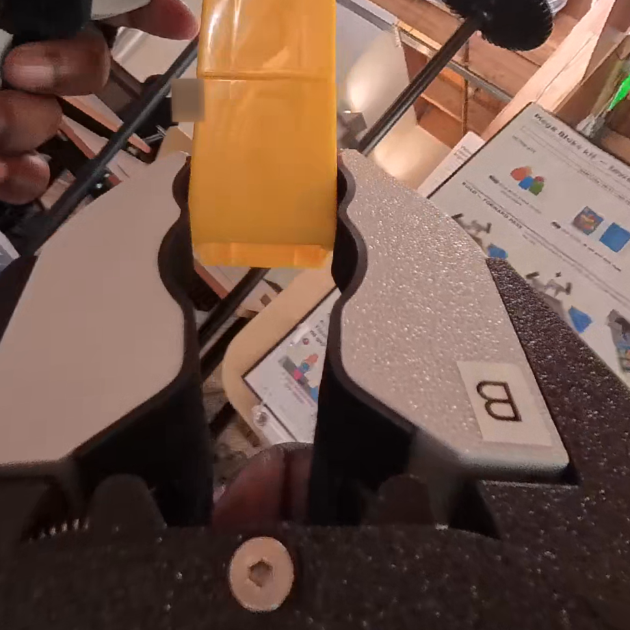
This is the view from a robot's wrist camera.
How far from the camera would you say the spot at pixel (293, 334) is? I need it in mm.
541 mm.
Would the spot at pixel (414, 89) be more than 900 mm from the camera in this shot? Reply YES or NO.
YES
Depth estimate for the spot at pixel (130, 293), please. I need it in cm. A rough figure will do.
The spot at pixel (130, 293) sits about 8 cm away.
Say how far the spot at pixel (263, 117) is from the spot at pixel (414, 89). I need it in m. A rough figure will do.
It's about 1.65 m.
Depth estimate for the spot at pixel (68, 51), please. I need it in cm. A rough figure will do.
Roughly 13 cm.
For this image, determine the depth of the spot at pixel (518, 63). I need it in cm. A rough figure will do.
446 cm.
